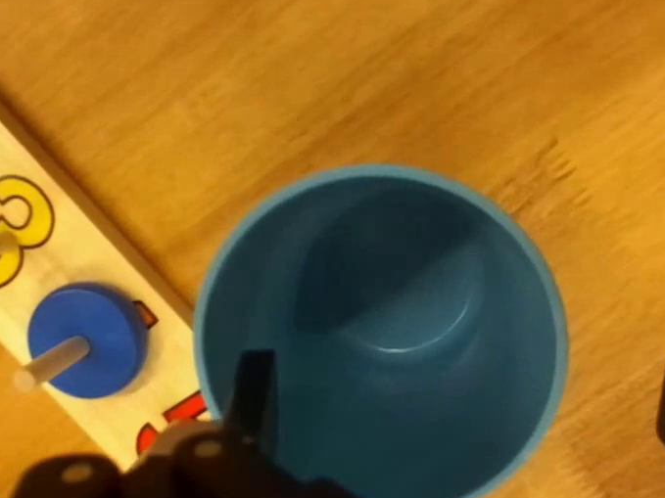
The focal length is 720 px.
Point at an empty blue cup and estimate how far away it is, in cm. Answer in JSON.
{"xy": [393, 333], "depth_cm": 23.4}
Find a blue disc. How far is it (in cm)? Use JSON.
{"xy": [89, 338], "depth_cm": 23.7}
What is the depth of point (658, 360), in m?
0.23
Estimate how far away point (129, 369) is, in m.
0.24
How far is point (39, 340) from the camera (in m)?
0.24
